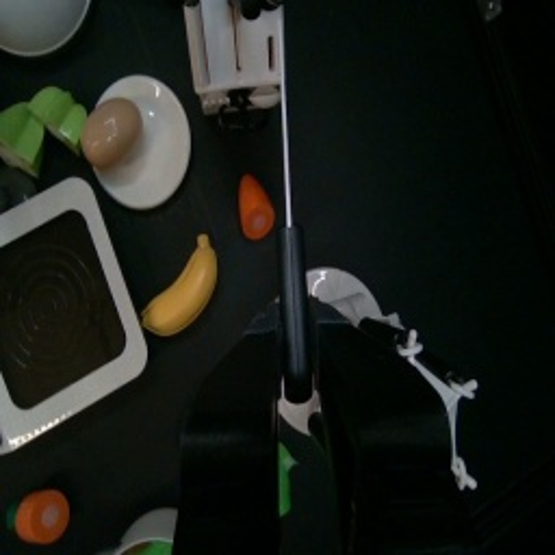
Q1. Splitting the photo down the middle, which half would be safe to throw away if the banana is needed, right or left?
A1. Right

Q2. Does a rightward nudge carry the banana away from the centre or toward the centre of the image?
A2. Toward the centre

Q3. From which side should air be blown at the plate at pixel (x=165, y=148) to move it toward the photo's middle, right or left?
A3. Left

